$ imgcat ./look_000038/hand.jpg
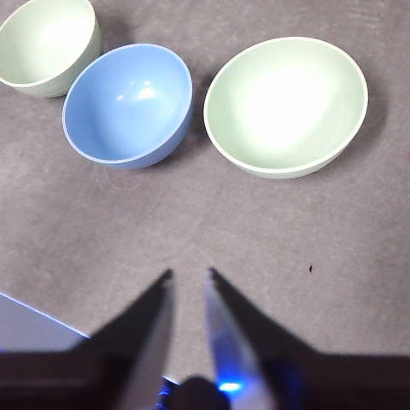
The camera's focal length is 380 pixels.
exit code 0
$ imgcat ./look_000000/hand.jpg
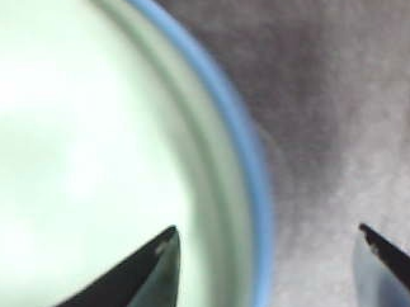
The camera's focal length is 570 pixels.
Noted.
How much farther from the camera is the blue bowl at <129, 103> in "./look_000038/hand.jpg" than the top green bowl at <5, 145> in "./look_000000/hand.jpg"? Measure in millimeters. 264
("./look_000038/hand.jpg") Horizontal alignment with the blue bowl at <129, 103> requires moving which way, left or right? left
